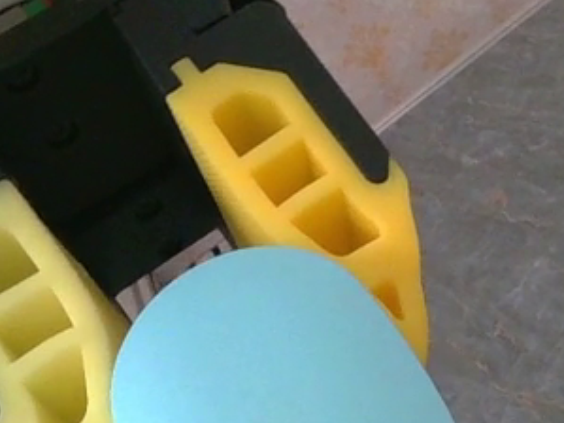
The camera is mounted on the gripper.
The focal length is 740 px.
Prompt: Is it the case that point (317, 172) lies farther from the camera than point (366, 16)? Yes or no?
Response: No.

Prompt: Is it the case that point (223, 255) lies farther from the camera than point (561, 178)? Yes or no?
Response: No.

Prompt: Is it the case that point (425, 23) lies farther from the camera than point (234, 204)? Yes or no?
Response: Yes.

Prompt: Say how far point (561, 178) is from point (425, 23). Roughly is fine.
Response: 29 cm.

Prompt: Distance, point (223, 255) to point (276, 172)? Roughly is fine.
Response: 2 cm.

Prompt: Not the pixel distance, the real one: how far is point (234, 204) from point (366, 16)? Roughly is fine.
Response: 67 cm.

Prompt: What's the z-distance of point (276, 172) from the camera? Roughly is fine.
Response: 12 cm.

